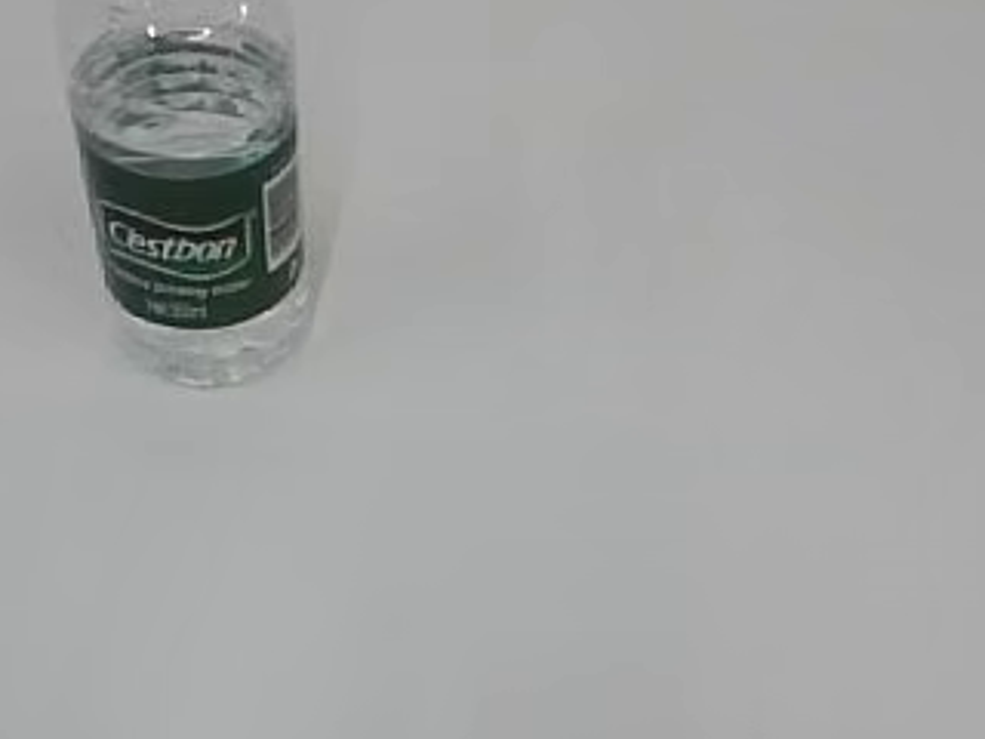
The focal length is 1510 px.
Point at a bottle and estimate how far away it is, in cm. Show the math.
Pixel: (189, 143)
Opposite edges: (79, 149), (296, 105)
Size in pixels = sqrt((296 - 79)^2 + (149 - 105)^2) = 221 px
True size: about 5.8 cm
Distance = focal length * true size / size in pixels = 1510 * 5.8 / 221 = 39.6 cm
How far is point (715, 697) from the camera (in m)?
0.402
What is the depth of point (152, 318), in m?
0.433
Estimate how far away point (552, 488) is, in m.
0.442
